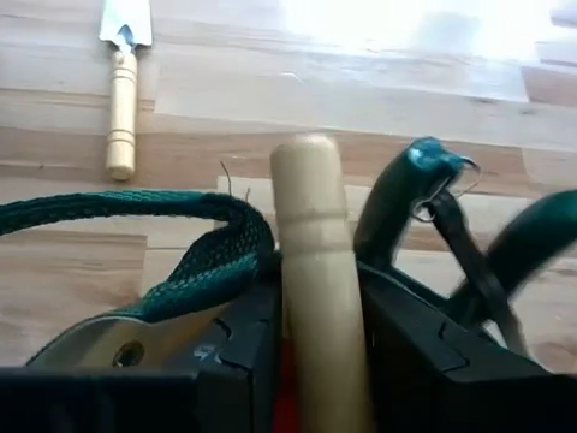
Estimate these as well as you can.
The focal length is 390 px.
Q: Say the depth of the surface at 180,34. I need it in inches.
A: 11.7 in
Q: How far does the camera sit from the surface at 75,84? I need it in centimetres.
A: 26.8 cm
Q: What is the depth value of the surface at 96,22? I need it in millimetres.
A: 290 mm
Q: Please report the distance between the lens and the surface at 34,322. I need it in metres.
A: 0.210 m
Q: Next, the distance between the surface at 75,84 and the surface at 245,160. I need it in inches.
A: 5.2 in
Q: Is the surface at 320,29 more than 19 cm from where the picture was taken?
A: Yes
